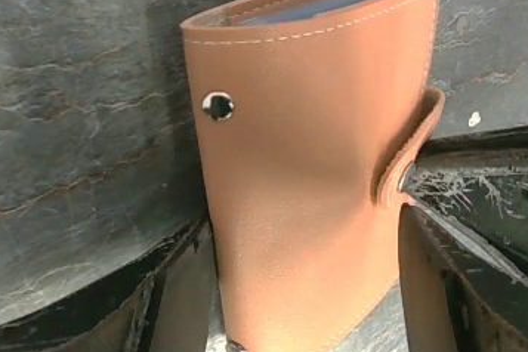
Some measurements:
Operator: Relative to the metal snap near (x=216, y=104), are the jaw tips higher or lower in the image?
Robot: lower
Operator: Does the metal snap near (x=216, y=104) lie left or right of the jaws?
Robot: left
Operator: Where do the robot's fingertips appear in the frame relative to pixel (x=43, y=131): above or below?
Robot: below
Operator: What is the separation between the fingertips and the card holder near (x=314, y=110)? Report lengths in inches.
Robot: 1.4
